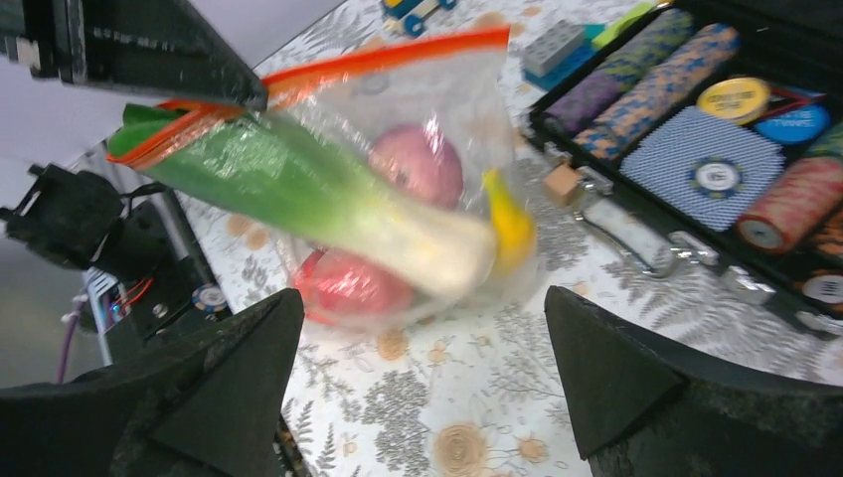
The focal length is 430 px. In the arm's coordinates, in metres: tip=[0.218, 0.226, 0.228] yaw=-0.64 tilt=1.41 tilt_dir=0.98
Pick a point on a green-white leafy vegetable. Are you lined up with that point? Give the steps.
Green-white leafy vegetable: at (327, 198)
Spot straight below the gripper: (507, 404)
Error right in the picture ~ -0.071 m
Error up in the picture ~ 0.087 m
Picture right, in the arm's axes = (cos(yaw), sin(yaw)) = (cos(-0.64), sin(-0.64)) = (0.802, -0.597)
Picture up, in the arm's axes = (-sin(yaw), cos(yaw)) = (0.597, 0.802)
Move = error right * picture right + error up * picture up = -0.071 * (0.802, -0.597) + 0.087 * (0.597, 0.802) = (-0.005, 0.112) m
New position = tip + move = (0.218, 0.226) + (-0.005, 0.112) = (0.213, 0.338) m
Distance to move = sqrt((-0.005)**2 + 0.112**2) = 0.112 m
Lined up (within 0.02 m)? 0.112 >= 0.02, so no
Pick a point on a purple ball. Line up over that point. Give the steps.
Purple ball: at (418, 165)
Spot straight below the gripper: (507, 404)
Error right in the picture ~ -0.025 m
Error up in the picture ~ 0.120 m
Picture right, in the arm's axes = (cos(yaw), sin(yaw)) = (cos(-0.64), sin(-0.64)) = (0.802, -0.597)
Picture up, in the arm's axes = (-sin(yaw), cos(yaw)) = (0.597, 0.802)
Move = error right * picture right + error up * picture up = -0.025 * (0.802, -0.597) + 0.120 * (0.597, 0.802) = (0.052, 0.111) m
New position = tip + move = (0.218, 0.226) + (0.052, 0.111) = (0.270, 0.337) m
Distance to move = sqrt(0.052**2 + 0.111**2) = 0.123 m
Lined up to begin with (within 0.02 m)? 0.123 >= 0.02, so no
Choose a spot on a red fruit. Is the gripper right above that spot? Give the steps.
Red fruit: at (349, 284)
Spot straight below the gripper: (507, 404)
Error right in the picture ~ -0.086 m
Error up in the picture ~ 0.064 m
Picture right, in the arm's axes = (cos(yaw), sin(yaw)) = (cos(-0.64), sin(-0.64)) = (0.802, -0.597)
Picture up, in the arm's axes = (-sin(yaw), cos(yaw)) = (0.597, 0.802)
Move = error right * picture right + error up * picture up = -0.086 * (0.802, -0.597) + 0.064 * (0.597, 0.802) = (-0.031, 0.103) m
New position = tip + move = (0.218, 0.226) + (-0.031, 0.103) = (0.187, 0.329) m
Distance to move = sqrt((-0.031)**2 + 0.103**2) = 0.108 m
Lined up (within 0.02 m)? 0.108 >= 0.02, so no
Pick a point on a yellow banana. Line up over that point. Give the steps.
Yellow banana: at (507, 224)
Spot straight below the gripper: (507, 404)
Error right in the picture ~ 0.023 m
Error up in the picture ~ 0.095 m
Picture right, in the arm's axes = (cos(yaw), sin(yaw)) = (cos(-0.64), sin(-0.64)) = (0.802, -0.597)
Picture up, in the arm's axes = (-sin(yaw), cos(yaw)) = (0.597, 0.802)
Move = error right * picture right + error up * picture up = 0.023 * (0.802, -0.597) + 0.095 * (0.597, 0.802) = (0.075, 0.062) m
New position = tip + move = (0.218, 0.226) + (0.075, 0.062) = (0.293, 0.288) m
Distance to move = sqrt(0.075**2 + 0.062**2) = 0.097 m
Lined up to begin with (within 0.02 m)? 0.097 >= 0.02, so no
